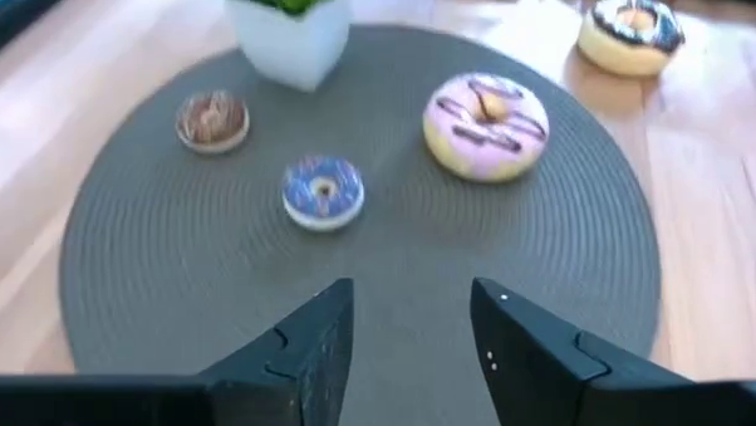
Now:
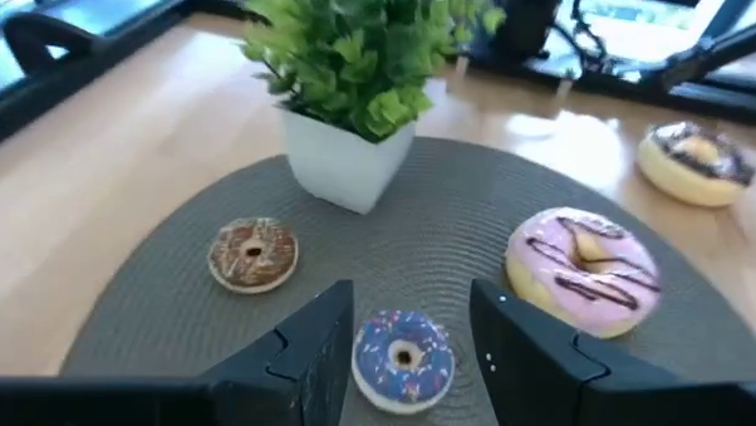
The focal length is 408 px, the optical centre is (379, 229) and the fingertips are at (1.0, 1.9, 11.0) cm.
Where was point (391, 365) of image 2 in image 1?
[313, 193]
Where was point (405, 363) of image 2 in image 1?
[325, 194]
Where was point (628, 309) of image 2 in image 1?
[511, 152]
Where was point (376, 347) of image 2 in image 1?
[301, 183]
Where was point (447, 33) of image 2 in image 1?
out of view
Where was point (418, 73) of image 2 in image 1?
out of view
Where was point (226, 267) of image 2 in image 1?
[189, 129]
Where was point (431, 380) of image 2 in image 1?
[346, 201]
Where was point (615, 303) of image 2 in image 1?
[500, 147]
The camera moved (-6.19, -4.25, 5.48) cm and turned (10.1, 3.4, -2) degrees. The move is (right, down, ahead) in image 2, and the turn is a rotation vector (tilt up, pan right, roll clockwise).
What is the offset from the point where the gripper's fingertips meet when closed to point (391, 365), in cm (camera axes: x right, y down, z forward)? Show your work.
In image 1: (313, 193)
Lens distortion: small
With the camera's turn undone = (313, 193) rotated by (-10.1, -3.4, 2) degrees = (288, 262)
Shift in x = 288 - 391 = -103 px
Pixels from centre = 288 - 379 = -91 px
Depth = (focal length * move right - pixels from centre * move ahead) / shift = (408 * (-6.19) - (-91) * 5.48) / (-103) = (-2525.52 - (-498.68)) / (-103) = -2026.84 / (-103) = 19.7 cm
Right of the camera = (x - centre x) * depth / focal length = (391 - 379) * 19.7 / 408 = 0.6 cm
Down from the camera = (y - centre y) * depth / focal length = (365 - 229) * 19.7 / 408 = 6.6 cm
Offset = (right, down, depth) - fingertips = (0.6, 6.6, 19.7) - (1.0, 1.9, 11.0) = (-0.4, 4.7, 8.7) cm
Is that point where the fingertips would close? no
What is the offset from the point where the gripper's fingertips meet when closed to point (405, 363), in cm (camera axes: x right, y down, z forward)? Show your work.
In image 1: (325, 194)
Lens distortion: small
With the camera's turn undone = (325, 194) rotated by (-10.1, -3.4, 2) degrees = (300, 264)
Shift in x = 300 - 405 = -105 px
Pixels from centre = 300 - 379 = -79 px
Depth = (focal length * move right - pixels from centre * move ahead) / shift = (408 * (-6.19) - (-79) * 5.48) / (-105) = (-2525.52 - (-432.92)) / (-105) = -2092.6 / (-105) = 19.9 cm
Right of the camera = (x - centre x) * depth / focal length = (405 - 379) * 19.9 / 408 = 1.3 cm
Down from the camera = (y - centre y) * depth / focal length = (363 - 229) * 19.9 / 408 = 6.5 cm
Offset = (right, down, depth) - fingertips = (1.3, 6.5, 19.9) - (1.0, 1.9, 11.0) = (0.3, 4.6, 8.9) cm
Is that point where the fingertips would close? no
